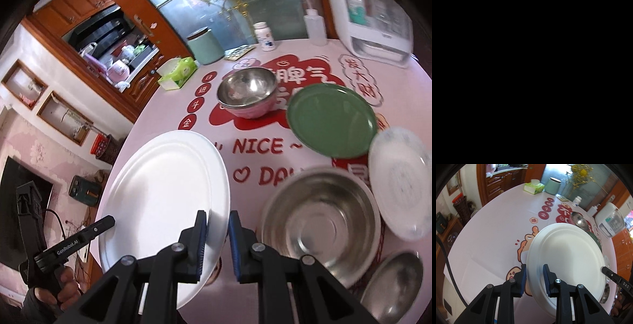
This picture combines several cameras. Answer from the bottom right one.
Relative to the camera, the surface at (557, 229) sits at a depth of 15.9 centimeters.
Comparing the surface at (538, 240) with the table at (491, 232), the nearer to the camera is the surface at (538, 240).
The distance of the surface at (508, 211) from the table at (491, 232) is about 13.0 centimeters.
